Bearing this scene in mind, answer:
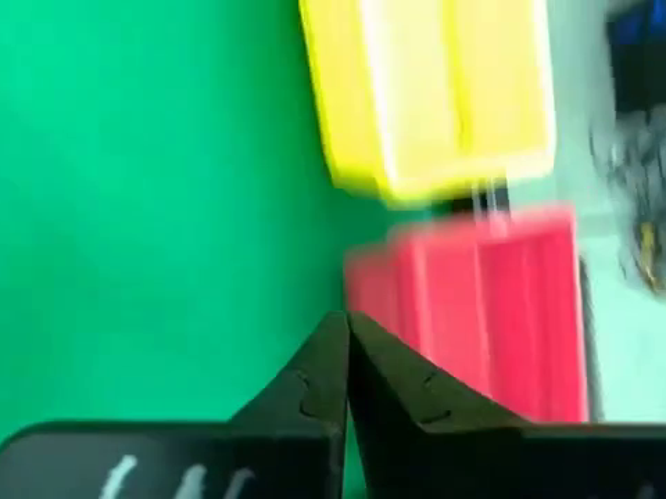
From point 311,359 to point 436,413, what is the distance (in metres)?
0.02

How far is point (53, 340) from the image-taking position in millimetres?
174

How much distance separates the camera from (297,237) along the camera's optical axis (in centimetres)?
23.4

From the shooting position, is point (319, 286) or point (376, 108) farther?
point (319, 286)

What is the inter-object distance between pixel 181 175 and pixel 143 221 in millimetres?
27

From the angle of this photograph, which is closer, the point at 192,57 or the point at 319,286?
the point at 192,57

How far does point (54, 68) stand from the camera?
0.17m

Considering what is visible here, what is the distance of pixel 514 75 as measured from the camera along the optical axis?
24.9cm

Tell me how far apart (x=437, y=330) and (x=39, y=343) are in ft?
0.69

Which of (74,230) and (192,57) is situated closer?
(74,230)

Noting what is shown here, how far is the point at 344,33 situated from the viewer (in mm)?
204

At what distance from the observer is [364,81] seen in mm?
197

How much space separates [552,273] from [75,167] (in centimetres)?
24.3

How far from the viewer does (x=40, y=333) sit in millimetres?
172

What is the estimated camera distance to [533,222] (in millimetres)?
242

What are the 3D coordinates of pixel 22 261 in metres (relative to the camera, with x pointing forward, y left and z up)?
(0.168, 0.122, -0.005)

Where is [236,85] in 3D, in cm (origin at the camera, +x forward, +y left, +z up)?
(21.3, 4.6, 7.9)
